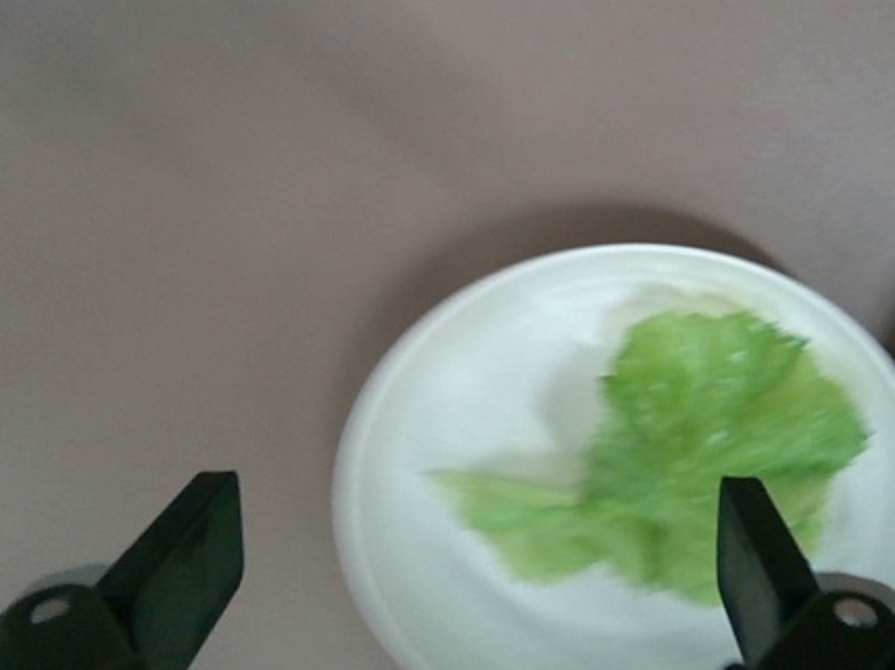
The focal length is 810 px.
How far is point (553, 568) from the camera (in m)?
0.34
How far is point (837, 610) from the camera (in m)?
0.10
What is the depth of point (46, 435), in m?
0.35
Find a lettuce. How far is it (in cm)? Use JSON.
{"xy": [716, 395], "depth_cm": 30.6}
